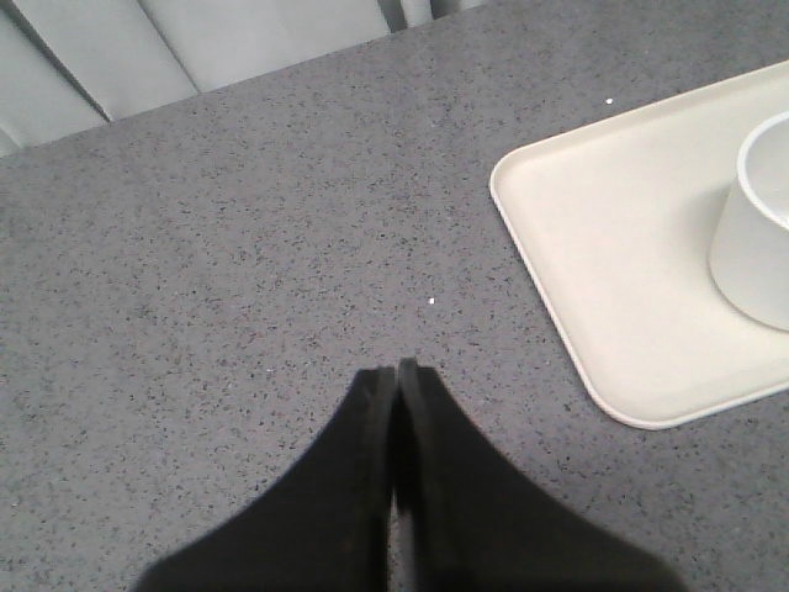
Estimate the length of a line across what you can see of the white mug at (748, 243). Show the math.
Physical span ≈ 10.0 cm
Endpoints: (748, 135), (748, 315)
Span in pixels = 315 - 135 = 180 px
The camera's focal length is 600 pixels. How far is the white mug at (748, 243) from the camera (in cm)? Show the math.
Distance from the camera = focal length × physical span / span in pixels = 600 × 10.0 / 180 = 33.3 cm
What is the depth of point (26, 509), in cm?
37.2
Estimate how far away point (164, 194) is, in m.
0.511
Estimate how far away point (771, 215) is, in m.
0.288
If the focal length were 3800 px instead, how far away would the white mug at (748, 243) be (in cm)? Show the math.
Distance from the camera = focal length × physical span / span in pixels = 3800 × 10.0 / 180 = 211.1 cm
